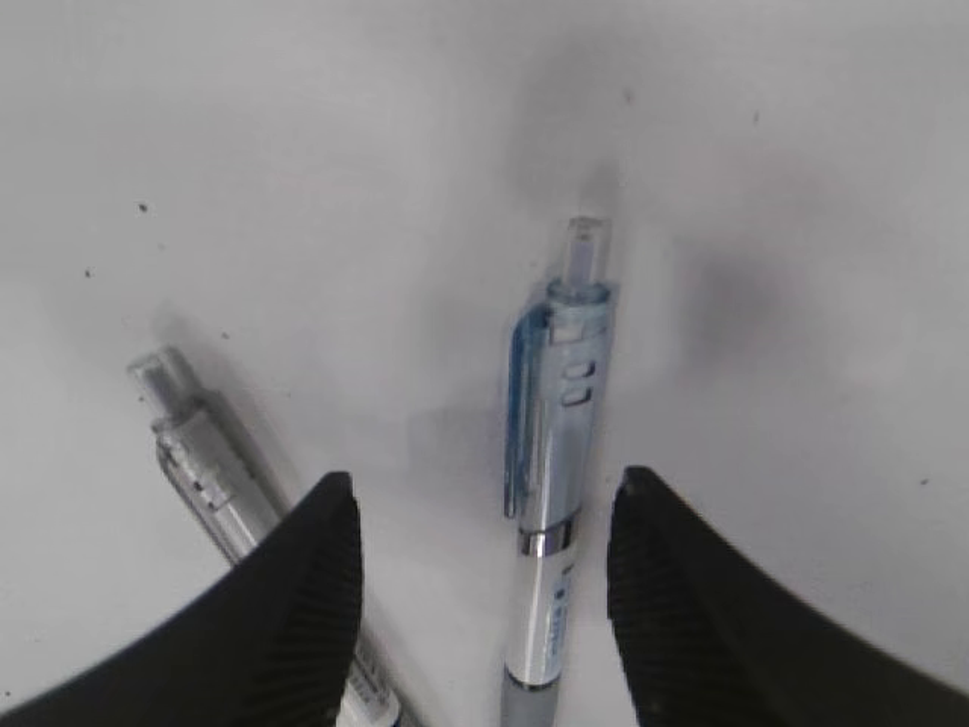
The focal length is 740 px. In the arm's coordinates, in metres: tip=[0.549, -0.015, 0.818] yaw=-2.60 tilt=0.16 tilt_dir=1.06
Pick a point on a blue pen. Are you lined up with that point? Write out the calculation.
Blue pen: pixel (547, 500)
Spot straight below the gripper: (494, 418)
Gap right in the image ≈ 0.010 m
Gap up in the image ≈ -0.012 m
Image right, in the arm's axes = (cos(yaw), sin(yaw)) = (cos(-2.60), sin(-2.60)) = (-0.857, -0.516)
Image up, in the arm's axes = (-sin(yaw), cos(yaw)) = (0.516, -0.857)
Move = gap right × image right + gap up × image up = 0.010 × (-0.857, -0.516) + (-0.012) × (0.516, -0.857) = (-0.015, 0.005) m
New position = tip + move = (0.549, -0.015) + (-0.015, 0.005) = (0.534, -0.010) m
Length of the move = √((-0.015)² + 0.005²) = 0.016 m
Lined up (within 0.02 m)? 0.016 < 0.02, so yes
